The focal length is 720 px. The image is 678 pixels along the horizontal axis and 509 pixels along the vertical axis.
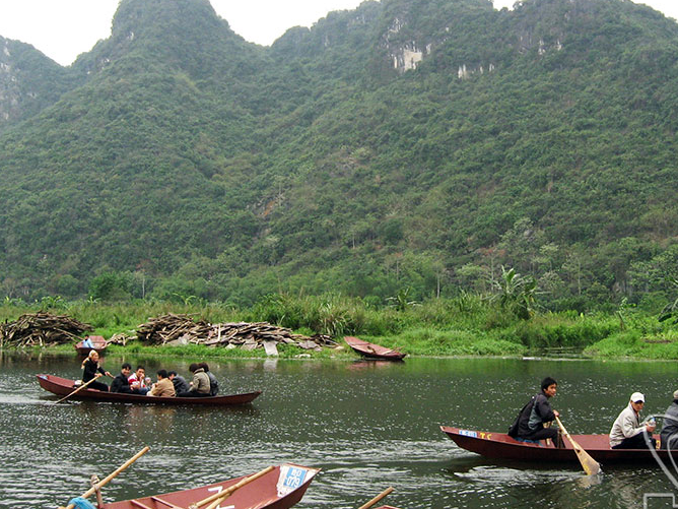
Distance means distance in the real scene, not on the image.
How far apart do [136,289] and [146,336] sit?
43883 mm

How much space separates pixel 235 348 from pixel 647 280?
38385 millimetres

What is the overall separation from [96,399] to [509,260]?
188ft

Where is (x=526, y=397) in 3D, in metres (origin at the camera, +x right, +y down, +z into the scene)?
(5.48, 4.19, 21.13)

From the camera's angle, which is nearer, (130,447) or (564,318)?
(130,447)

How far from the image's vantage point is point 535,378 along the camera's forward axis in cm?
2567

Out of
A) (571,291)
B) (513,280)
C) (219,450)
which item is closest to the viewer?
(219,450)

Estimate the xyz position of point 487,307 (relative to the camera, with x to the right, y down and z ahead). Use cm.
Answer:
(847, 301, 4104)

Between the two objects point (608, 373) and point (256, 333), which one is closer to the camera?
point (608, 373)

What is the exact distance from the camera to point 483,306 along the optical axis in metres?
41.3

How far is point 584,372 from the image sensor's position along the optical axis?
27403mm

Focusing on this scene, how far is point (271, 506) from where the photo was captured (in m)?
9.32

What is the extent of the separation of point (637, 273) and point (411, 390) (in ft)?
137

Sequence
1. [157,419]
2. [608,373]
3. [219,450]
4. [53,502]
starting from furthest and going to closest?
[608,373]
[157,419]
[219,450]
[53,502]

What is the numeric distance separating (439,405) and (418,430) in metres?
3.46

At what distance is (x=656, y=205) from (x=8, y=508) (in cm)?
7336

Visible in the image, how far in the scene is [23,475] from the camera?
494 inches

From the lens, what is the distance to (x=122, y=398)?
19406 millimetres

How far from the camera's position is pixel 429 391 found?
22.4 m

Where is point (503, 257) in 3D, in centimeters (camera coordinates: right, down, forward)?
(1682, 32, 7331)

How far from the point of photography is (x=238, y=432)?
1624 centimetres

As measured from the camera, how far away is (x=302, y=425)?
16.9 m

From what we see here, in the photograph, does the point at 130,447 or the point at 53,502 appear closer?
the point at 53,502
